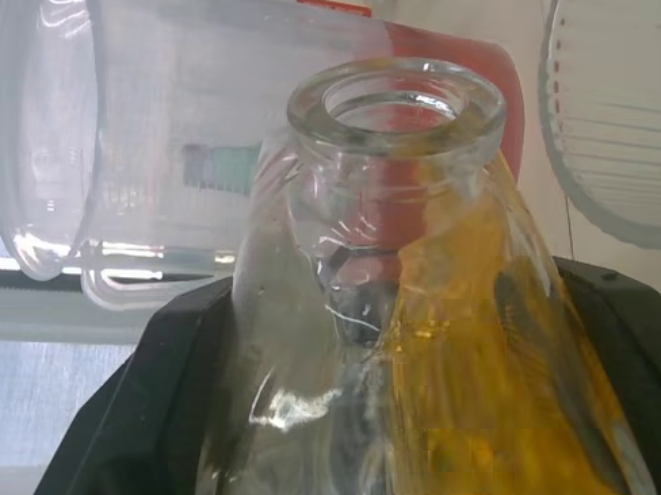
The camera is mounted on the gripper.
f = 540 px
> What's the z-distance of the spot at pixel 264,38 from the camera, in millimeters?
279
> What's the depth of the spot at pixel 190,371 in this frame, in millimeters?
68
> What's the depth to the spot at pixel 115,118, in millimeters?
250
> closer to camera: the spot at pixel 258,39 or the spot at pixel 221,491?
spot at pixel 221,491
